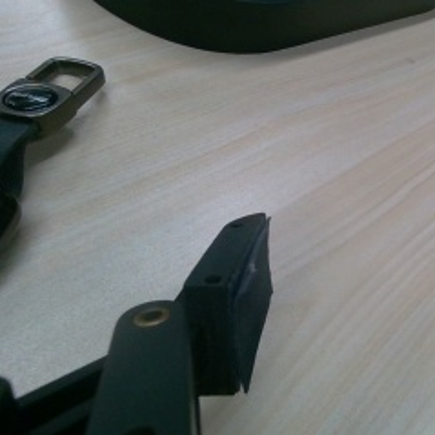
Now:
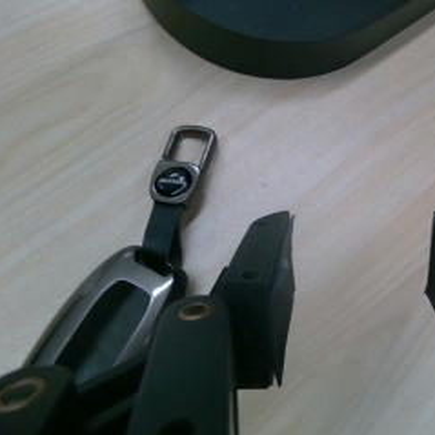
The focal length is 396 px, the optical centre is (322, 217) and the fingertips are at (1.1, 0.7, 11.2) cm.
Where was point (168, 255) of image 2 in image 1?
out of view
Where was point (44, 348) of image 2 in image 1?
out of view
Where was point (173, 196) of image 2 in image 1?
[25, 111]
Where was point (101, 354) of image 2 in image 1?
out of view
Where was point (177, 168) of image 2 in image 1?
[42, 87]
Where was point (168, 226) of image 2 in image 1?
[4, 142]
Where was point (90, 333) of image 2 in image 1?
out of view
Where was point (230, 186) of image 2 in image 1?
[111, 130]
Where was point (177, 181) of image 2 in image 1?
[36, 97]
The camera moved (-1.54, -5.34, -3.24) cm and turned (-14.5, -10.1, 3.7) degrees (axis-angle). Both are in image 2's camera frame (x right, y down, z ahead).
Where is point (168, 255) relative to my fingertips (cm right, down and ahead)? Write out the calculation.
In image 1: out of view, so can't triangulate
Estimated depth: about 15.7 cm
Right of the camera = (x - centre x) * depth / focal length = (168 - 322) * 15.7 / 396 = -6.1 cm
Down from the camera = (y - centre y) * depth / focal length = (255 - 217) * 15.7 / 396 = 1.5 cm
Offset = (right, down, depth) - fingertips = (-6.1, 1.5, 15.7) - (1.1, 0.7, 11.2) = (-7.2, 0.8, 4.5) cm
Is that point where the fingertips would close? no
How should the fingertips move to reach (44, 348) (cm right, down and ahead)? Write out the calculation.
In image 1: out of view, so can't triangulate
Estimated depth: about 14.0 cm
Right of the camera: about -10.0 cm
Down from the camera: about 4.7 cm
Offset = (right, down, depth) - fingertips = (-10.0, 4.7, 14.0) - (1.1, 0.7, 11.2) = (-11.1, 4.0, 2.8) cm
Is that point where the fingertips would close? no
